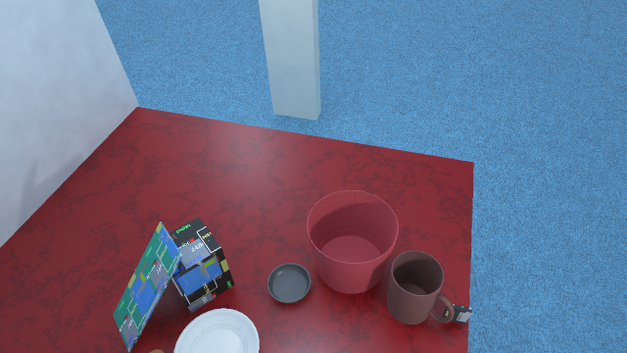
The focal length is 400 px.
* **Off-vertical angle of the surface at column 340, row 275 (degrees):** 6
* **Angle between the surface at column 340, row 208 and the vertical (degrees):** 6
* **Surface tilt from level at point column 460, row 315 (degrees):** 89
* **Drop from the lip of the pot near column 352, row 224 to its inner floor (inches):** 5.7
